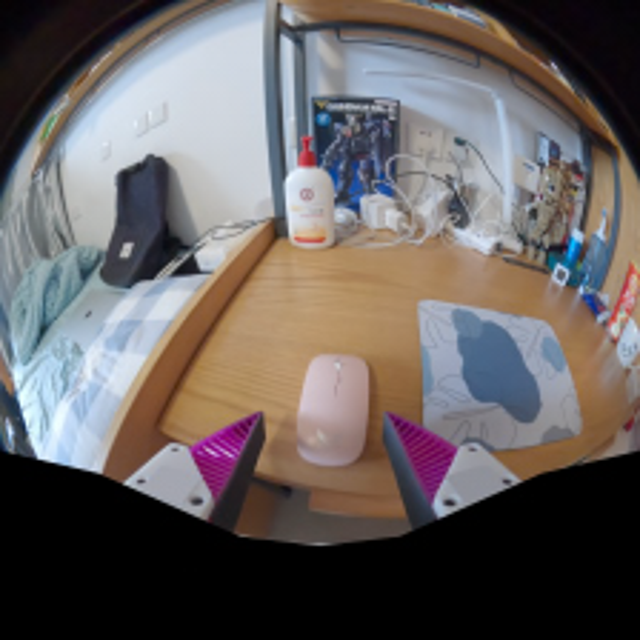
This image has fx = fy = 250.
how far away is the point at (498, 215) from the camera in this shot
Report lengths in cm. 51.9 cm.
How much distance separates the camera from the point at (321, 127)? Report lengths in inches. 17.1 in.
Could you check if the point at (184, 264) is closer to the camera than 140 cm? Yes.
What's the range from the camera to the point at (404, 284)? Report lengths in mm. 366 mm.
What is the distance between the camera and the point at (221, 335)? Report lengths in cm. 30.2 cm.
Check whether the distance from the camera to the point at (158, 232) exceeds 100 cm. No.
